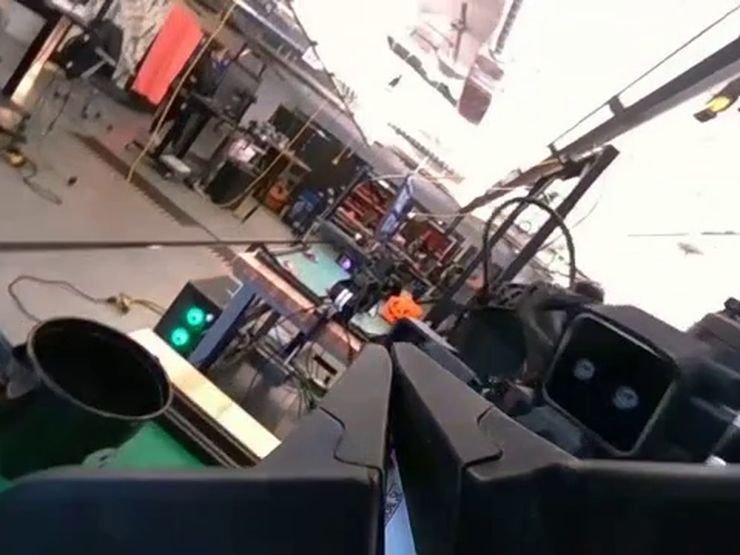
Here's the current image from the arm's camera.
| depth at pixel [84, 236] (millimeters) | 3066 |
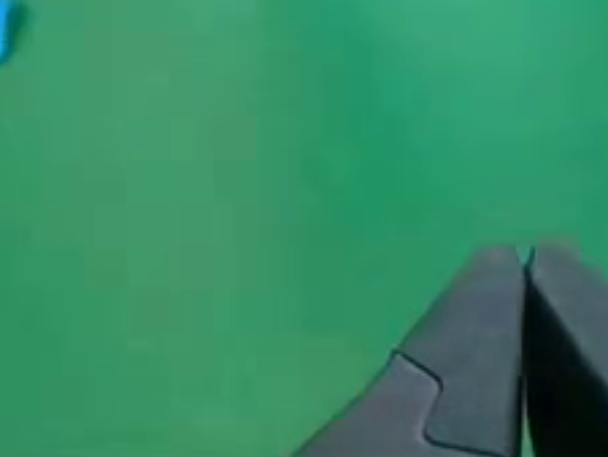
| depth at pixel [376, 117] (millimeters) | 312 |
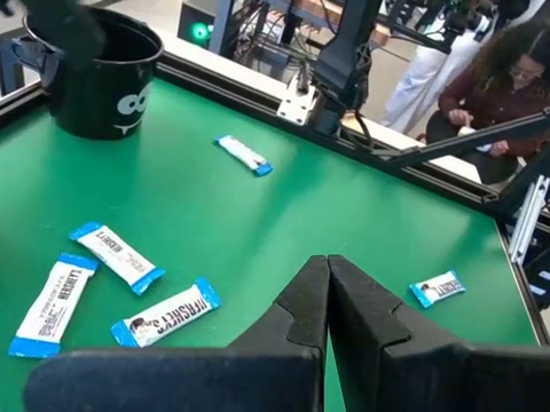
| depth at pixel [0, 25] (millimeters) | 2193 |
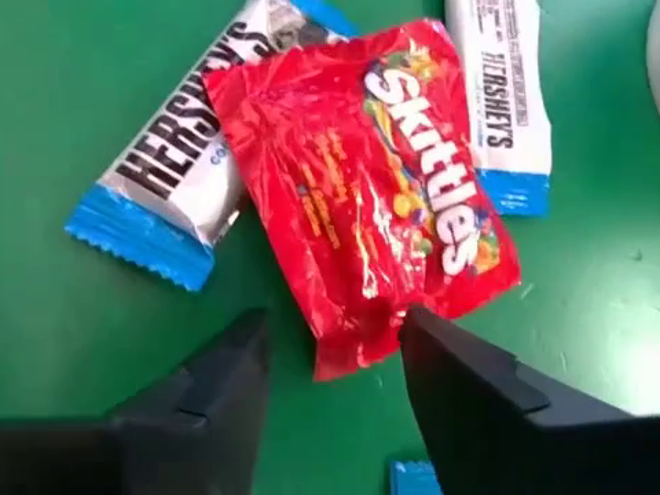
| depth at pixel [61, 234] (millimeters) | 98 |
